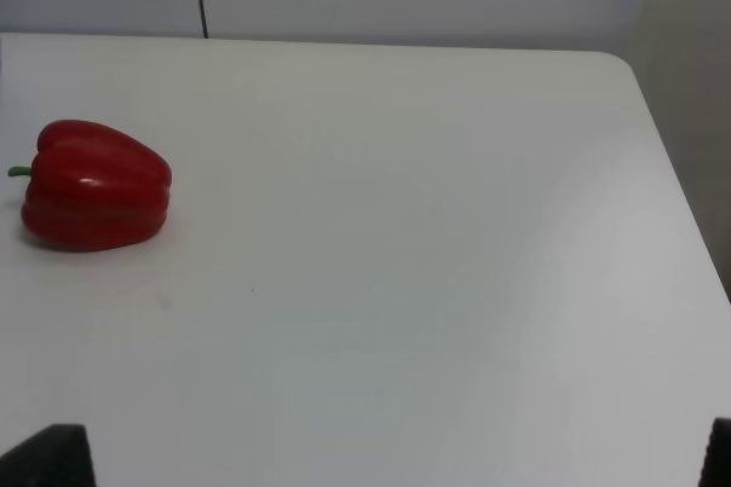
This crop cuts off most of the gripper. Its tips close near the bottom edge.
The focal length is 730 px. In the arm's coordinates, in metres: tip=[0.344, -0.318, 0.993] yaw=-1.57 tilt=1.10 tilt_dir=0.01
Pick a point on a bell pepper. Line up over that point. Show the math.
Bell pepper: pixel (98, 190)
Where the gripper would land: below the image
Offset right in the image: about -0.186 m
Offset up in the image: about 0.292 m
Image right, in the arm's axes = (cos(yaw), sin(yaw)) = (cos(-1.57), sin(-1.57)) = (0.001, -1.000)
Image up, in the arm's axes = (-sin(yaw), cos(yaw)) = (1.000, 0.001)
Move = offset right * image right + offset up * image up = -0.186 * (0.001, -1.000) + 0.292 * (1.000, 0.001) = (0.292, 0.186) m
New position = tip + move = (0.344, -0.318) + (0.292, 0.186) = (0.636, -0.132) m
Distance to move = sqrt(0.292^2 + 0.186^2) = 0.346 m
Lined up already (within 0.02 m)? 0.346 >= 0.02, so no
